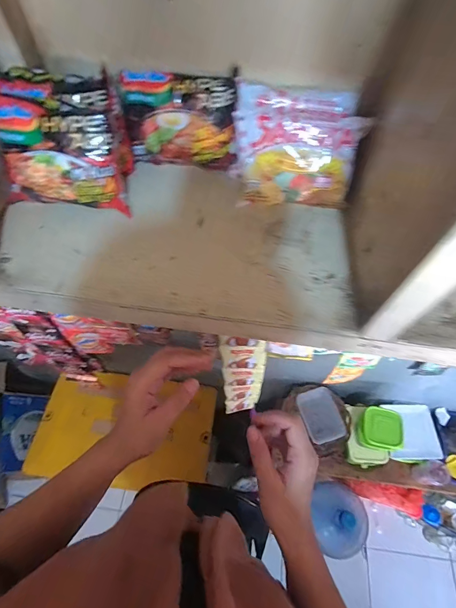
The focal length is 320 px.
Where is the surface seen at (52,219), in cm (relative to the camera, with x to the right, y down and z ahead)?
(-19.7, -9.4, 36.1)

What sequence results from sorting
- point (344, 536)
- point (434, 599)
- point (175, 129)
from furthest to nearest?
point (434, 599)
point (344, 536)
point (175, 129)

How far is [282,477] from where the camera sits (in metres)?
0.317

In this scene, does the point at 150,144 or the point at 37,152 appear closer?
the point at 37,152

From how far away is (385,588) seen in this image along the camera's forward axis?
143.3cm

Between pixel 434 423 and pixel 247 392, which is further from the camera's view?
pixel 434 423

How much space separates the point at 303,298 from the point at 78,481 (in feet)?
0.962

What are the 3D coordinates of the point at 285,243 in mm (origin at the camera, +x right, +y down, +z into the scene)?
(63, -67, 359)

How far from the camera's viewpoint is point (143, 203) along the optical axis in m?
0.379

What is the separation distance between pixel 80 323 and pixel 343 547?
129.7cm

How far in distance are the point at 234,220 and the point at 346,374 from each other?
0.540m

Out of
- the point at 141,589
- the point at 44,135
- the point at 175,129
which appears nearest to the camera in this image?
the point at 141,589

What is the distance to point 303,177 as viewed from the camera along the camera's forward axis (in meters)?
0.363

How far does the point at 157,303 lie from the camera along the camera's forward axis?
1.060 ft

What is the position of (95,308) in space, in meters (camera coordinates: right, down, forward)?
(-0.136, 0.005, 0.330)

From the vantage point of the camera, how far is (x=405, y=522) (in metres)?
1.532

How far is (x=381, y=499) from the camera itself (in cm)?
134.9

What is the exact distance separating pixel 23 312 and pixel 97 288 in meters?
0.400

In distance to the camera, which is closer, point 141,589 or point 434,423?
point 141,589

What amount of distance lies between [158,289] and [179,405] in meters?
0.116

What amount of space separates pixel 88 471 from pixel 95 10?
46.0 cm

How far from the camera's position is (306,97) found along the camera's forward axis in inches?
13.81

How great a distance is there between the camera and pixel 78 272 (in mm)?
328
